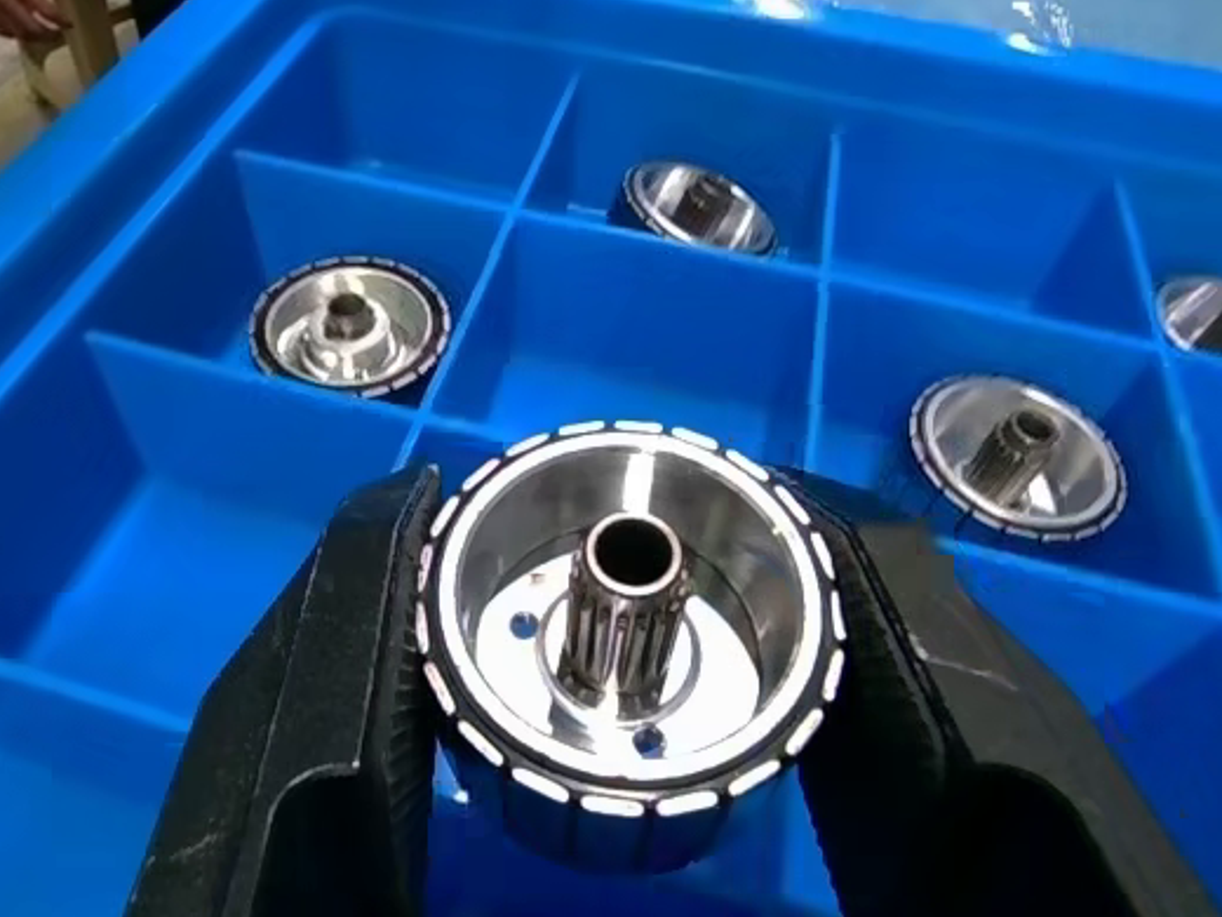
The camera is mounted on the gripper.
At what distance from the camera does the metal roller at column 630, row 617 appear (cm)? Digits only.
7.3
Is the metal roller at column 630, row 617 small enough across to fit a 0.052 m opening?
Yes.
